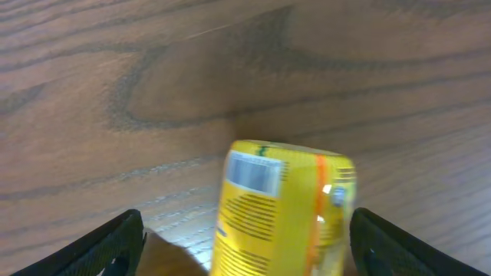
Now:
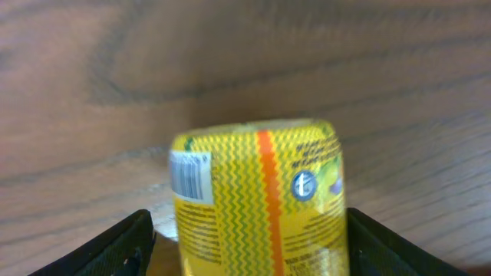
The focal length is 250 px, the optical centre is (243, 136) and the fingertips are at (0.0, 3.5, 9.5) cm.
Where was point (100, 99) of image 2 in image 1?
[117, 126]
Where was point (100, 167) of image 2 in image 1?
[114, 182]
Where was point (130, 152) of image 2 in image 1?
[140, 169]
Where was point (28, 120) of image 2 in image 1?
[56, 142]
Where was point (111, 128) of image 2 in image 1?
[126, 149]
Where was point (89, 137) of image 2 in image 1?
[106, 157]
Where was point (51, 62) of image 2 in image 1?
[78, 95]
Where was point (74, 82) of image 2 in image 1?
[96, 111]
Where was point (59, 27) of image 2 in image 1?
[87, 68]
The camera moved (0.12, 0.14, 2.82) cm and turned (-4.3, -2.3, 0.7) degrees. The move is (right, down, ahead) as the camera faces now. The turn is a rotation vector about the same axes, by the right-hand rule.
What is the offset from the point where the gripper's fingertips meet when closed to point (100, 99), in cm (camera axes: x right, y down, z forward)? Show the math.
In image 1: (117, 126)
Lens distortion: small
Corrected for the turn = (117, 126) rotated by (4.3, 2.3, -0.7) degrees = (128, 109)
Shift in x = 128 − 100 = 28 px
Pixels from centre = 128 − 243 = -115 px
Depth = (focal length × move right − pixels from centre × move ahead) / shift = (250 × 0.12 − (-115) × 2.82) / 28 = (30 − (-324.3)) / 28 = 354.3 / 28 = 12.7 cm
Right of the camera = (x − centre x) × depth / focal length = (100 − 243) × 12.7 / 250 = -7.3 cm
Down from the camera = (y − centre y) × depth / focal length = (99 − 136) × 12.7 / 250 = -1.9 cm
Offset = (right, down, depth) − fingertips = (-7.3, -1.9, 12.7) − (0.0, 3.5, 9.5) = (-7.3, -5.4, 3.2) cm
Between the fingers? no
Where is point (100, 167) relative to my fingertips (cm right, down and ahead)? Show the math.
In image 1: (114, 182)
Lens distortion: small
Corrected for the turn = (114, 182) rotated by (4.3, 2.3, -0.7) degrees = (128, 164)
Shift in x = 128 − 100 = 28 px
Pixels from centre = 128 − 243 = -115 px
Depth = (focal length × move right − pixels from centre × move ahead) / shift = (250 × 0.12 − (-115) × 2.82) / 28 = (30 − (-324.3)) / 28 = 354.3 / 28 = 12.7 cm
Right of the camera = (x − centre x) × depth / focal length = (100 − 243) × 12.7 / 250 = -7.3 cm
Down from the camera = (y − centre y) × depth / focal length = (167 − 136) × 12.7 / 250 = 1.6 cm
Offset = (right, down, depth) − fingertips = (-7.3, 1.6, 12.7) − (0.0, 3.5, 9.5) = (-7.3, -1.9, 3.2) cm
Between the fingers? no
